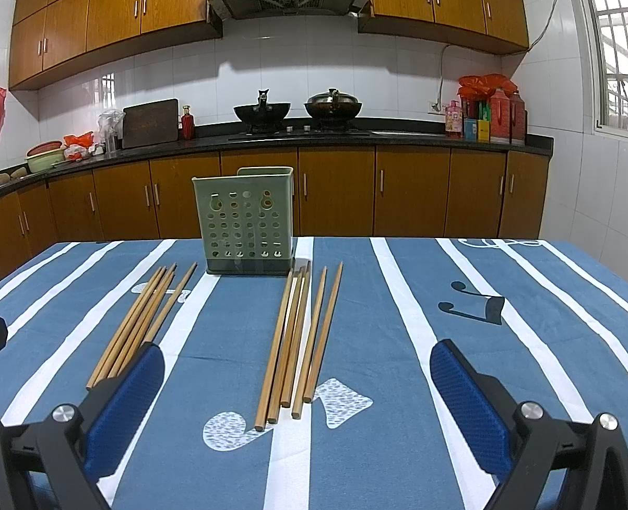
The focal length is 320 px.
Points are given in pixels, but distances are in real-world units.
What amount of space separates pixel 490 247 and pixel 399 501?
1.720 ft

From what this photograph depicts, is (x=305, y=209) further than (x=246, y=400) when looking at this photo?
Yes

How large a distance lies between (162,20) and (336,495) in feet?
6.780

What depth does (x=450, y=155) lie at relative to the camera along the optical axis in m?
1.537

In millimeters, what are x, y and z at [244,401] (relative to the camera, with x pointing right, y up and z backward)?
(-57, -122, -244)

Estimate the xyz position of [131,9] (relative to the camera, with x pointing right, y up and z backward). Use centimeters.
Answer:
(-105.0, 145.8, -124.0)

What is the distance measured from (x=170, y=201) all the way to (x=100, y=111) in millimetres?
1144

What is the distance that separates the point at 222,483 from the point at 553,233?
2143mm

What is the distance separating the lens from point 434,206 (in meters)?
1.643

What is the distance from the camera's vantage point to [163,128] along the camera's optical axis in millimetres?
1852

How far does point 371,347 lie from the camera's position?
31.0cm

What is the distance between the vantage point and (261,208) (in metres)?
0.420

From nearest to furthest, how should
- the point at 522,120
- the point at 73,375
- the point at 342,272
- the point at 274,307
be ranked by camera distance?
the point at 73,375, the point at 274,307, the point at 342,272, the point at 522,120

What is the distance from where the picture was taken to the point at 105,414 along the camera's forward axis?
6.3cm

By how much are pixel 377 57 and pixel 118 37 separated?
165.7 cm

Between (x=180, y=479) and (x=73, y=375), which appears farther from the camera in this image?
(x=73, y=375)

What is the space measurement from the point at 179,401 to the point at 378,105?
2111mm

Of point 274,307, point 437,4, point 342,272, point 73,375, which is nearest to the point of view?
point 73,375

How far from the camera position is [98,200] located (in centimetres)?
148.5

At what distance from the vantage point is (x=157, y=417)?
21.6 cm

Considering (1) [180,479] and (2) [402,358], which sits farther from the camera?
(2) [402,358]

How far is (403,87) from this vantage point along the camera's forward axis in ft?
6.230

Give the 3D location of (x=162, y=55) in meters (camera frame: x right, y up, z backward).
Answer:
(-1.014, 1.371, -1.698)
